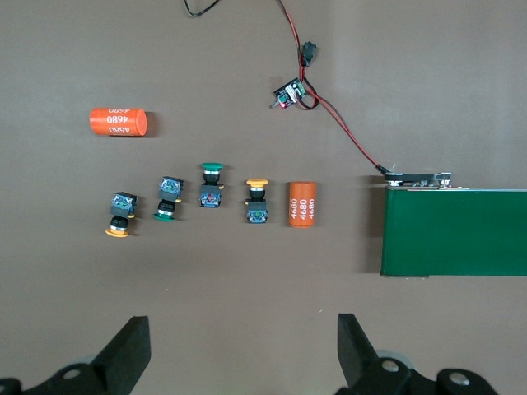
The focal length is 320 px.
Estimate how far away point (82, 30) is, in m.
0.549
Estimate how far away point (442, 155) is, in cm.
58.4
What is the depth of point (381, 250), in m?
0.613
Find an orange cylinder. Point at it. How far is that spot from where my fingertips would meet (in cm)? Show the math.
Where the fingertips would meet: pixel (246, 321), depth ~ 16.4 cm
Orange cylinder: pixel (107, 121), depth ~ 52.9 cm
Forward = object depth - fingertip depth = 52.9 - 16.4 = 36.5 cm
Right of the fingertips ~ -25.5 cm
Down from the fingertips ~ -19.6 cm
Straight-line distance = sqrt(forward**2 + right**2 + down**2) = sqrt(36.5**2 + (-25.5)**2 + (-19.6)**2) = 48.6 cm
